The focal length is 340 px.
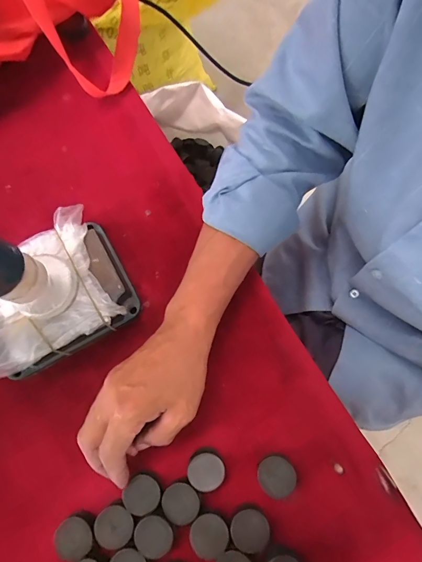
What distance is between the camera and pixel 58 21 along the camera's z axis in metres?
0.384

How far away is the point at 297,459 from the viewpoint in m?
0.318

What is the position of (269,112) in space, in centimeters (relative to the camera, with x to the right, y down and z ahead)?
(5.4, -15.7, 31.5)

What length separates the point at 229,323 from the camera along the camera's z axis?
336mm

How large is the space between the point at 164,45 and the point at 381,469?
1110mm

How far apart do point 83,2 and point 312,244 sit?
1.286 feet

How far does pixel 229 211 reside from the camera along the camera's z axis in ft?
1.019

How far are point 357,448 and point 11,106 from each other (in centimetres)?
53.3

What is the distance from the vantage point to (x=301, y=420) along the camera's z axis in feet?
1.086

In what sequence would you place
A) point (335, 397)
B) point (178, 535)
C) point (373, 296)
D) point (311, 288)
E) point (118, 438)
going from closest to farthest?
1. point (118, 438)
2. point (178, 535)
3. point (335, 397)
4. point (373, 296)
5. point (311, 288)

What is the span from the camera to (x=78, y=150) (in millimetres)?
393

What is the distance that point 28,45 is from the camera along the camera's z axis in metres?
0.374

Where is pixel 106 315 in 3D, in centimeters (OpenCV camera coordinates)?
(-9.8, 3.2, 31.7)

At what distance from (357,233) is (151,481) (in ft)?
1.053

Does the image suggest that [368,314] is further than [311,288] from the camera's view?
No

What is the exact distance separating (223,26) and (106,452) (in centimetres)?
167.9

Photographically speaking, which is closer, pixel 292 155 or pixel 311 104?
pixel 311 104

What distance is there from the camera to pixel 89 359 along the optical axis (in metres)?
0.346

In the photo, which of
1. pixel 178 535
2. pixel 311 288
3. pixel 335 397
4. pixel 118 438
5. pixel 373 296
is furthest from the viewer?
pixel 311 288

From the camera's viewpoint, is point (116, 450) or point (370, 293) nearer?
point (116, 450)

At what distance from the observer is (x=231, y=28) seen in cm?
145.1

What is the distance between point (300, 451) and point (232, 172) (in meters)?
0.273

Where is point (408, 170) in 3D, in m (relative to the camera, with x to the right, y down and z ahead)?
(0.156, -0.087, 0.268)
